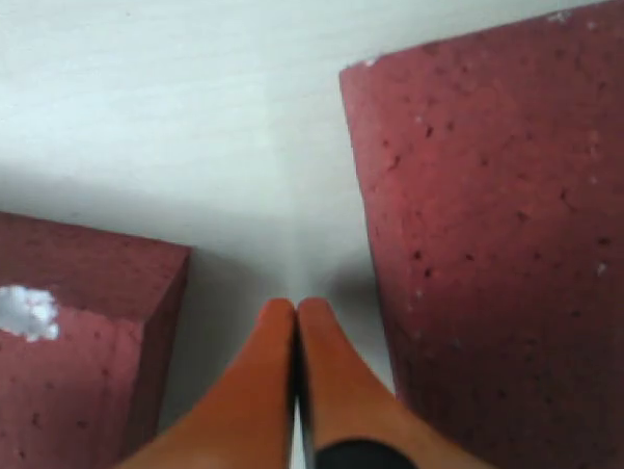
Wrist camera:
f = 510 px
Prompt: The spare brick located at (64, 321) — how much sideways and how much up or down to line up (centimetres)?
Response: left by 4.4, up by 1.7

